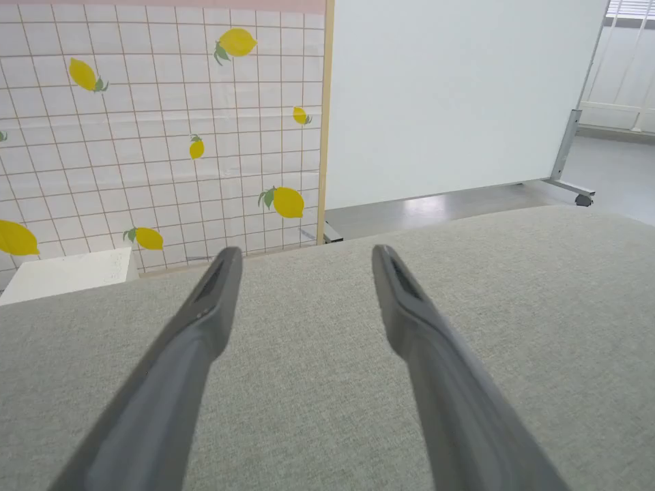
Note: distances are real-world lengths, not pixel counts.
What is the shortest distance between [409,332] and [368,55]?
1010 millimetres

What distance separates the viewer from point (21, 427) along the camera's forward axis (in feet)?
0.491

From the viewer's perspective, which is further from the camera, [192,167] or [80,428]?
[192,167]

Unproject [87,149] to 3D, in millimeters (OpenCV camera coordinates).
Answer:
(-458, -184, 582)

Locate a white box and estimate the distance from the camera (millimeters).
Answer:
[67,273], 613 millimeters

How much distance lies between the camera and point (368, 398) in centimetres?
18.4

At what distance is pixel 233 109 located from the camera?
0.663 m

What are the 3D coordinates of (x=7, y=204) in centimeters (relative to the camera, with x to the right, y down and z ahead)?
(-61.4, -7.7, 56.4)

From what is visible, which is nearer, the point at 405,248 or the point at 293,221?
the point at 405,248

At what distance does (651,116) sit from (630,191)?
4.654 feet

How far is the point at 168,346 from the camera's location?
0.223 feet

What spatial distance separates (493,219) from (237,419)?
15.65 inches

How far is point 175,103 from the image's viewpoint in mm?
612

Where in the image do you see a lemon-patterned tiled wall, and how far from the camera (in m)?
[63,136], 0.555 m

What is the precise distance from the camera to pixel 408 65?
985 millimetres

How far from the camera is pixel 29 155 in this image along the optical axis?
0.544 m

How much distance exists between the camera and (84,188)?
2.004ft

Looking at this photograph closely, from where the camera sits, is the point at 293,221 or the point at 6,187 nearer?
the point at 6,187

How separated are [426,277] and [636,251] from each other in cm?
25.8
